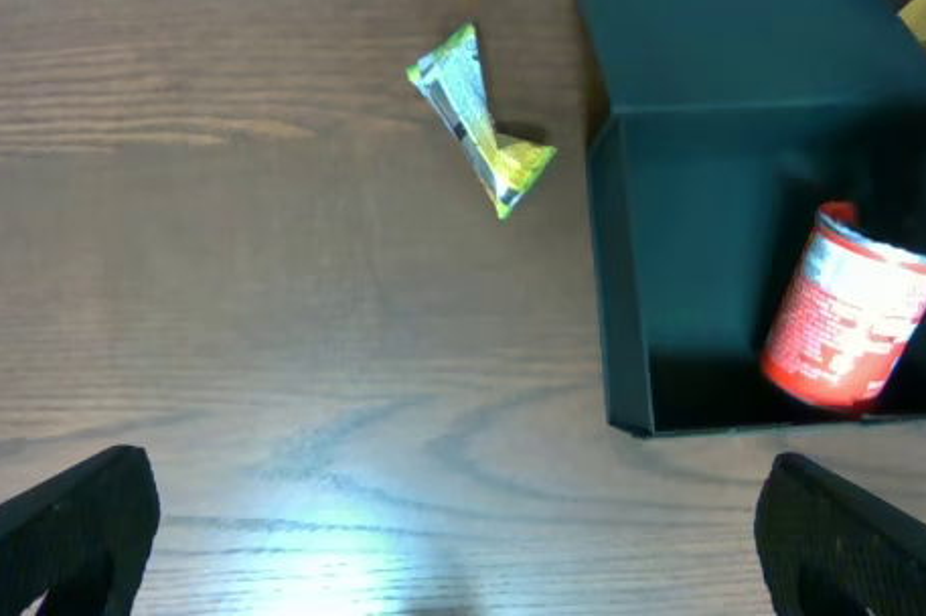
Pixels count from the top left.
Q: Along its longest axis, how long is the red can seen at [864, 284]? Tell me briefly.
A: The maximum extent of the red can seen at [864, 284] is roughly 98mm.
